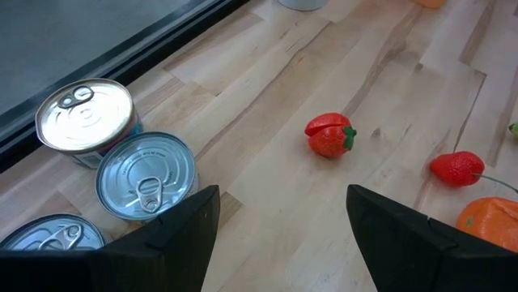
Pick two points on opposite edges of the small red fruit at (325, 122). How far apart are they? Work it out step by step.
True span: about 4.2 cm
Edges: (305, 128), (346, 117)
Apparent span = sqrt((346 - 305)^2 + (128 - 117)^2) = 42 px
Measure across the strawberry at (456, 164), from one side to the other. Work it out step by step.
True span: about 3.5 cm
Edges: (454, 152), (460, 186)
Apparent span = sqrt((460 - 454)^2 + (186 - 152)^2) = 35 px
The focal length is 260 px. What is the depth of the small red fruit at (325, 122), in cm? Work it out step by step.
Depth = focal length * true span / apparent span = 260 * 4.2 / 42 = 26.0 cm
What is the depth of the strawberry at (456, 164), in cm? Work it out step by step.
Depth = focal length * true span / apparent span = 260 * 3.5 / 35 = 26.0 cm
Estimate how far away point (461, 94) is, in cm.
34.8
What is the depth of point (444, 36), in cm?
40.9
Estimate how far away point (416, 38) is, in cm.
40.3
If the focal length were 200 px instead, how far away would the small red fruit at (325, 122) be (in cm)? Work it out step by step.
Depth = focal length * true span / apparent span = 200 * 4.2 / 42 = 20.0 cm
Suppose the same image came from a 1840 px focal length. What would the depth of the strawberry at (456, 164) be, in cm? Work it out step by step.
Depth = focal length * true span / apparent span = 1840 * 3.5 / 35 = 184.0 cm
